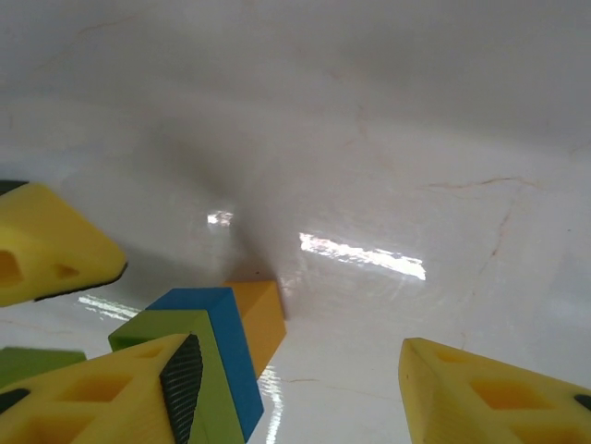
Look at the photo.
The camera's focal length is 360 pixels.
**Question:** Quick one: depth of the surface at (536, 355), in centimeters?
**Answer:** 18.2 centimeters.

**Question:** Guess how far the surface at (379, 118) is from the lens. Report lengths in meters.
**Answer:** Approximately 0.153 meters.

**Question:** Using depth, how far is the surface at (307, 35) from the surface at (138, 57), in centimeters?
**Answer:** Looks like 7.8 centimeters.

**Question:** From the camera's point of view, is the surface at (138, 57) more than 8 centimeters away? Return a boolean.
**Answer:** True

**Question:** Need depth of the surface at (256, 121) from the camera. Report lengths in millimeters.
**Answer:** It's 163 millimeters away.

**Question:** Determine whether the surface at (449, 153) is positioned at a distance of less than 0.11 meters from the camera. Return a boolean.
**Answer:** False

